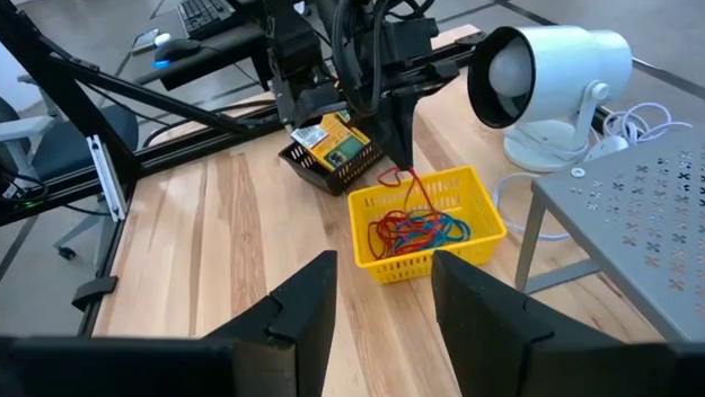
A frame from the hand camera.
1. depth from camera for the spot at (500,170)
1. 0.309 m 2. 1.312 m 3. 0.810 m 4. 0.501 m
4. 0.501 m
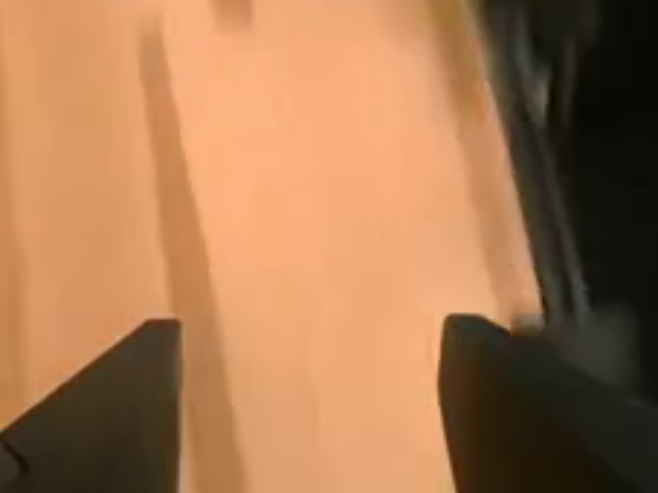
2. depth from camera for the spot at (465,62)
1. 0.150 m 2. 0.569 m 3. 0.365 m 4. 0.234 m
3. 0.365 m
